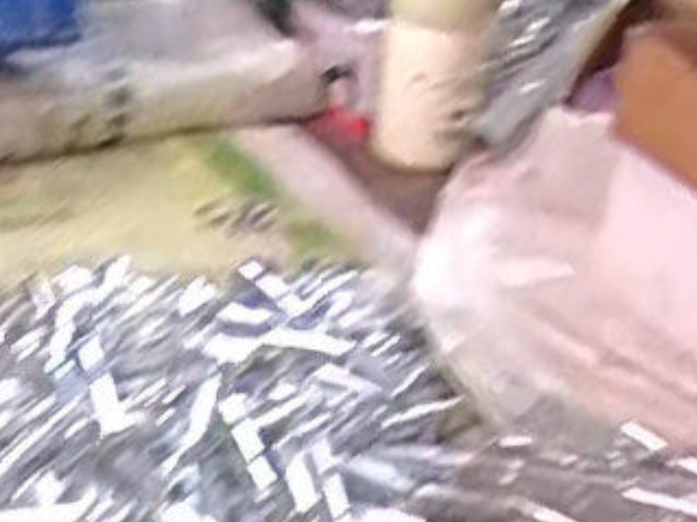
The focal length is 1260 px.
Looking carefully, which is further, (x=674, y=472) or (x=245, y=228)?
(x=245, y=228)

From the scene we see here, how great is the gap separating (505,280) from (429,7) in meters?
0.190

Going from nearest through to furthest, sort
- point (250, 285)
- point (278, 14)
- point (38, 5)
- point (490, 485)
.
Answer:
1. point (490, 485)
2. point (250, 285)
3. point (38, 5)
4. point (278, 14)

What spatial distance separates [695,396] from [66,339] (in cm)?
31.9

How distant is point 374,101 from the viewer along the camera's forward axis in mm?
867

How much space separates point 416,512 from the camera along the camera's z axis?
20.91 inches

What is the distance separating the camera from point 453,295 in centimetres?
71.3

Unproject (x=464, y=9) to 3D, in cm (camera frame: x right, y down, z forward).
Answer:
(7.2, -15.6, 77.9)

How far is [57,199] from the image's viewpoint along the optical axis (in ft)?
2.480

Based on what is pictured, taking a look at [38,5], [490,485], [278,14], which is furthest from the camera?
[278,14]

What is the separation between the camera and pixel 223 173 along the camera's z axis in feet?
2.661

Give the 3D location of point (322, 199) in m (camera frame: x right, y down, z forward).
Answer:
(-0.017, -0.040, 0.828)

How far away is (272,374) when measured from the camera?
568mm

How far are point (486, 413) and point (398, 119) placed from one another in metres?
0.293

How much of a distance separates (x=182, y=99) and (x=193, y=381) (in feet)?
0.960

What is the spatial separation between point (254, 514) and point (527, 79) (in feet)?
1.508

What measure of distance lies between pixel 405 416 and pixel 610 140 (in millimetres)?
205

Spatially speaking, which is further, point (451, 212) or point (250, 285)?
point (451, 212)

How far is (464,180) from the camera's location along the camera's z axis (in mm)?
846

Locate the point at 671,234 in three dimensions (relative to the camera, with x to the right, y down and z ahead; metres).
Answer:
(0.166, -0.013, 0.645)

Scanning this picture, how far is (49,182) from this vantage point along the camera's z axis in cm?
76.8

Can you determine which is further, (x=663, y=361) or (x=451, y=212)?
(x=451, y=212)

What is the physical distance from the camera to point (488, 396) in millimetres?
616
